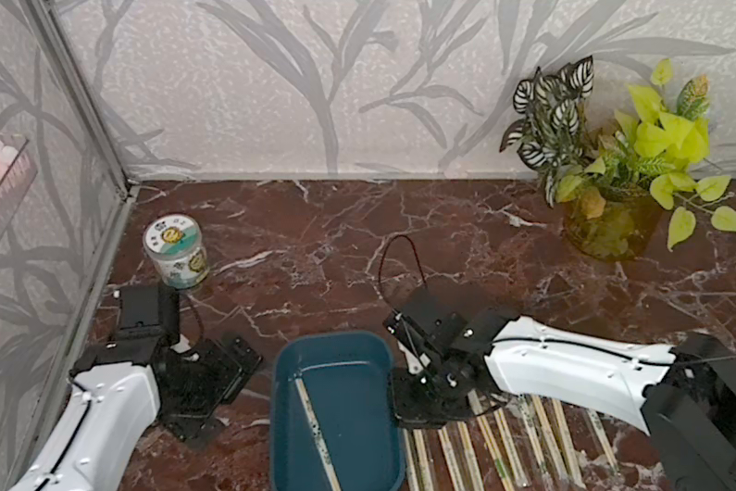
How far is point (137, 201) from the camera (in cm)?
120.5
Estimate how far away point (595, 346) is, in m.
0.598
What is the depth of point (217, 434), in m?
0.835
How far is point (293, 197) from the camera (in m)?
1.203
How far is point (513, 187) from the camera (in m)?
1.223
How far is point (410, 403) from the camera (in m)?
0.812
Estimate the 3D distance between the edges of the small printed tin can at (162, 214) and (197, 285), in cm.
12.2
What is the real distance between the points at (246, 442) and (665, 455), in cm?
58.7
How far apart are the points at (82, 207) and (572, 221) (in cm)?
82.9
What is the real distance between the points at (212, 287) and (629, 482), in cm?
67.9
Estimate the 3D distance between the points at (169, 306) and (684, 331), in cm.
73.6
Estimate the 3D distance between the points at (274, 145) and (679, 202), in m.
0.690
